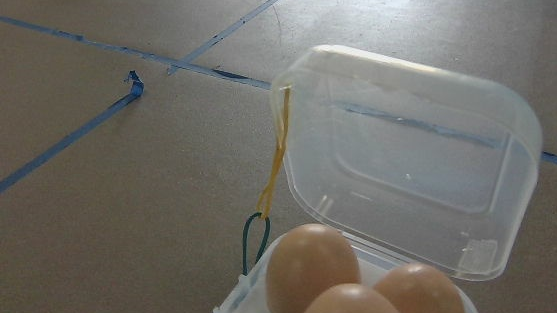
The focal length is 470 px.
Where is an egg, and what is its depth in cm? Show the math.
Position in the image: (314, 259)
Edge pixels: (266, 297), (347, 240)
Apparent size = √((347 − 266)² + (297 − 240)²) = 99 px
Actual size ≈ 4.2 cm
Distance = focal length × actual size ÷ apparent size = 470 × 4.2 ÷ 99 = 19.9 cm
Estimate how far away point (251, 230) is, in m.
0.28
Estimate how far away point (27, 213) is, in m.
0.29
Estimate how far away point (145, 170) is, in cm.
32.7
